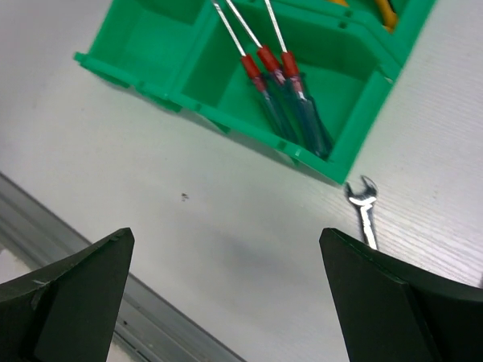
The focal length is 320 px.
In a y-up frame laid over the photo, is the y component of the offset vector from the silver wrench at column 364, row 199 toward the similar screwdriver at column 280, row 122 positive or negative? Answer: Positive.
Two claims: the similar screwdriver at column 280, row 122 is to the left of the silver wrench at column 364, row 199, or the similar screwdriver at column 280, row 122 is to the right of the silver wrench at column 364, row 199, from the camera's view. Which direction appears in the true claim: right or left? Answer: Left.
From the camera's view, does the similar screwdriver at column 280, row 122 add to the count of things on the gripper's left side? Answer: No.
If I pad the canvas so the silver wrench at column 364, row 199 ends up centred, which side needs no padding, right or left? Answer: Left.
